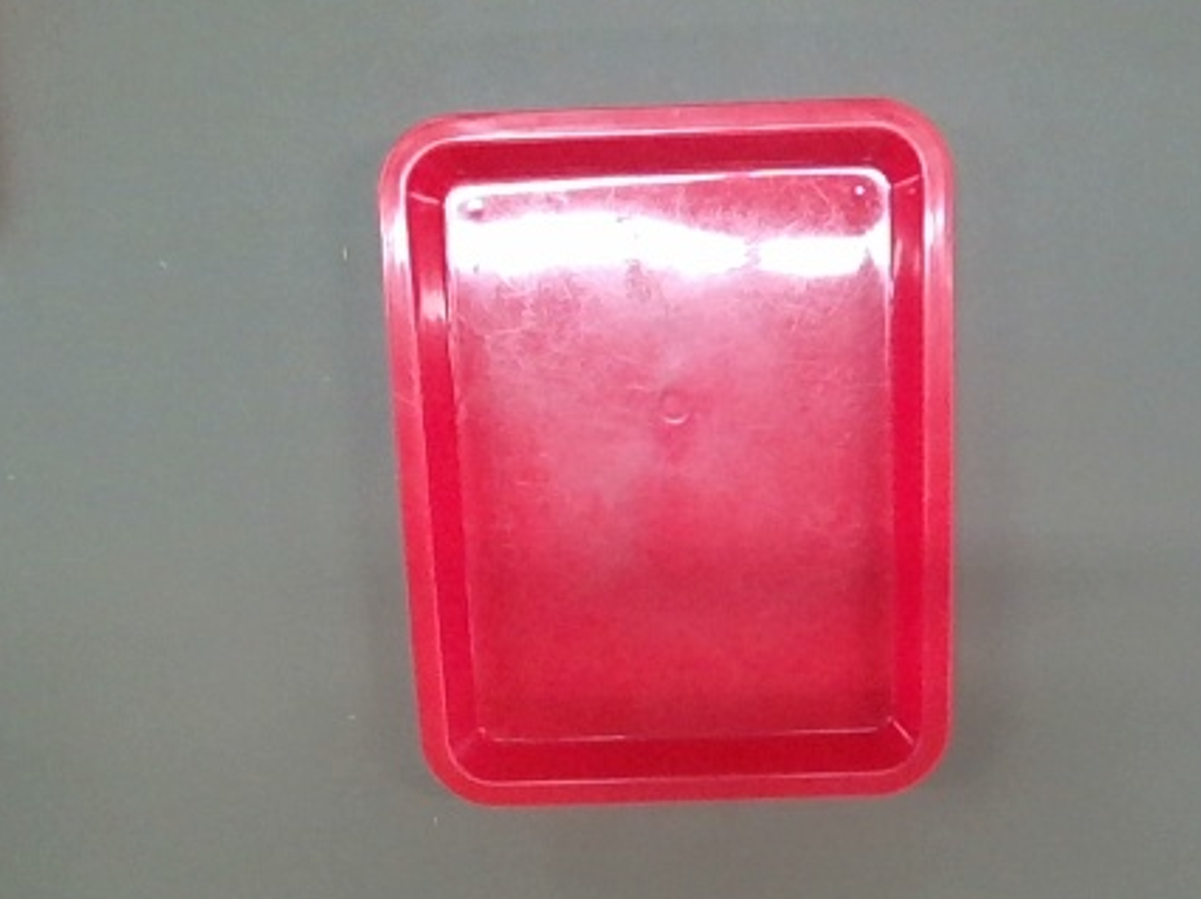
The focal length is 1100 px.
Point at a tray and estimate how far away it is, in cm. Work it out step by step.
Position in the image: (672, 319)
Edge pixels: (661, 107), (690, 799)
Span in pixels = sqrt((690 - 661)^2 + (799 - 107)^2) = 693 px
Physical span: about 33.1 cm
Depth = focal length * physical span / span in pixels = 1100 * 33.1 / 693 = 52.5 cm
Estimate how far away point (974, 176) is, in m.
0.526
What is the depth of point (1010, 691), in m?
0.569
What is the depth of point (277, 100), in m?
0.524
